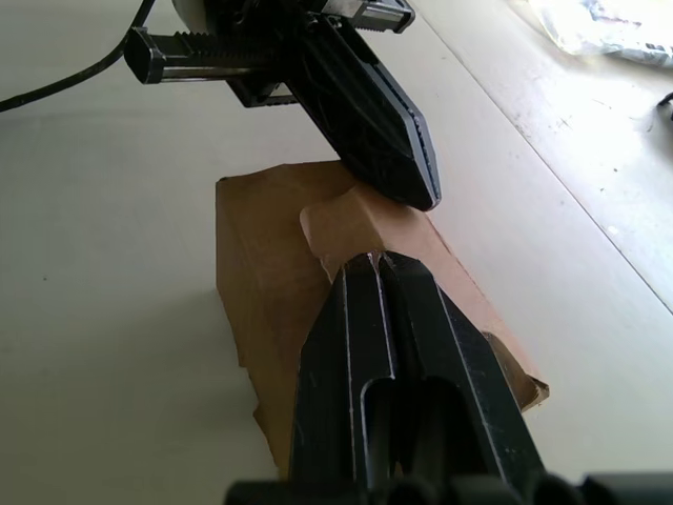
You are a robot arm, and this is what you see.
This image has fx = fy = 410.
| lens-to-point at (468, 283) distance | 12cm |
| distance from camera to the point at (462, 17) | 41cm |
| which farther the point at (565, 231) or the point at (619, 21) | the point at (619, 21) |
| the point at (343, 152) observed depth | 14cm |
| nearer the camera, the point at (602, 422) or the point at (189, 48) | the point at (189, 48) |
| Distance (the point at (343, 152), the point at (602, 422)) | 16cm |
